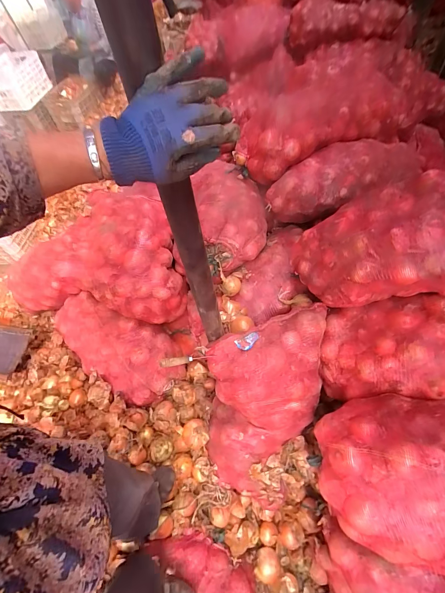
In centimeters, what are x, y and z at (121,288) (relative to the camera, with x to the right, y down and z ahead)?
(-37.5, -2.9, 109.3)

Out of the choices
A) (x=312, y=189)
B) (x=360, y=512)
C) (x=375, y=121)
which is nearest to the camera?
(x=360, y=512)

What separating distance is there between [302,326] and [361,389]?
259mm

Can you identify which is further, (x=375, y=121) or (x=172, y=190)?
(x=375, y=121)

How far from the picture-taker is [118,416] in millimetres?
1157

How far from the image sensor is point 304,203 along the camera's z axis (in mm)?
1250

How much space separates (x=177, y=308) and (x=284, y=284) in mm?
448

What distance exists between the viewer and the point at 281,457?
1.02 meters

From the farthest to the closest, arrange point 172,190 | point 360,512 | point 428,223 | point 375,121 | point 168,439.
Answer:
point 375,121, point 168,439, point 428,223, point 360,512, point 172,190

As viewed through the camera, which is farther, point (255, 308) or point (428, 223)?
point (255, 308)

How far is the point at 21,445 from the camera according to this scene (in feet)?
1.32

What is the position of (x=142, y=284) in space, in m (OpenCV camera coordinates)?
(-0.298, -0.045, 1.095)

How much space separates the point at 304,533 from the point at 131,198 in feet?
4.70

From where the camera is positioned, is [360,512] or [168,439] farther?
[168,439]

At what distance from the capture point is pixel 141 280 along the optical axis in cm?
108.9

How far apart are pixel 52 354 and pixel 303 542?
4.363ft

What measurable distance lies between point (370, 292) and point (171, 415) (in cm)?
84.7

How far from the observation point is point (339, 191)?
4.004ft

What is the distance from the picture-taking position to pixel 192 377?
1277 mm

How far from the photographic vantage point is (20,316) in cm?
164.0

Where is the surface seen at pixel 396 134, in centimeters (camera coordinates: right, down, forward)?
(89.2, -83.1, 151.7)

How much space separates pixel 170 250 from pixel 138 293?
0.22m

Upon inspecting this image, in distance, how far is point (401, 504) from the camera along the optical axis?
680 millimetres
